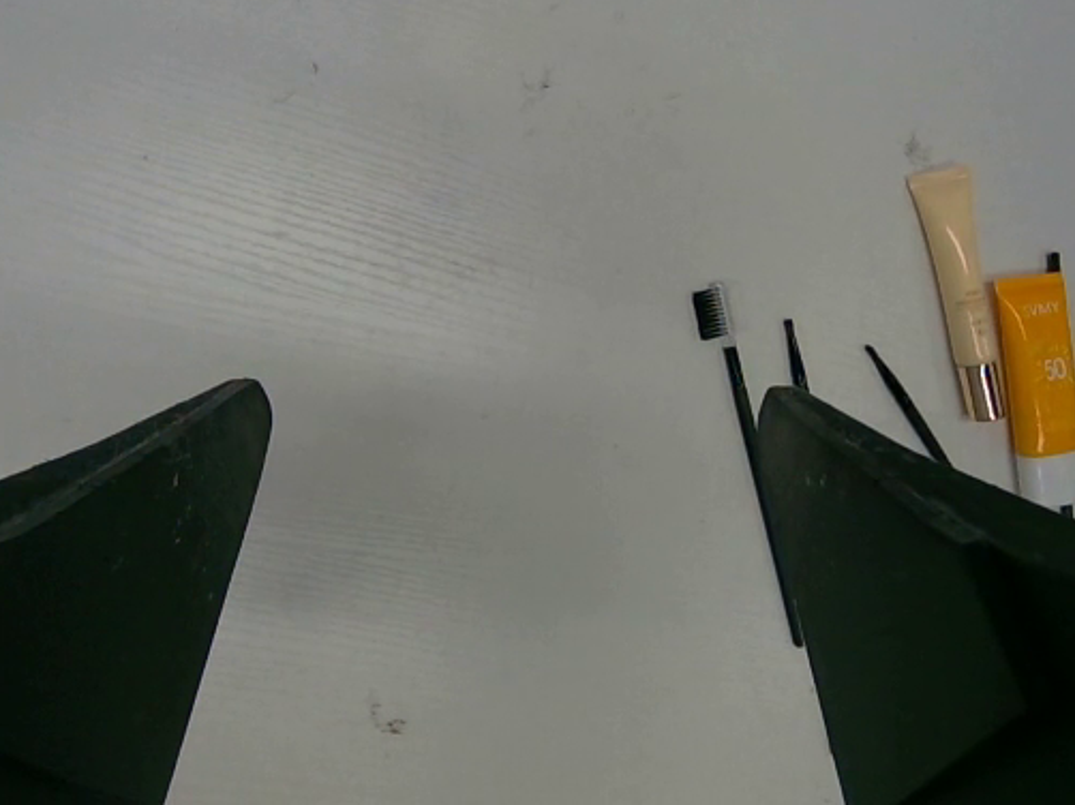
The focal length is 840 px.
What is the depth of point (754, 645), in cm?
38.2
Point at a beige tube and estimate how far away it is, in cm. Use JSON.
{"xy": [941, 189], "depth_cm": 40.5}
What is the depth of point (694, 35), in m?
0.376
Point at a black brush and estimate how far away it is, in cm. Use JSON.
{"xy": [712, 302], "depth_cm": 37.6}
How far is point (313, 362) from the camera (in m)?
0.328
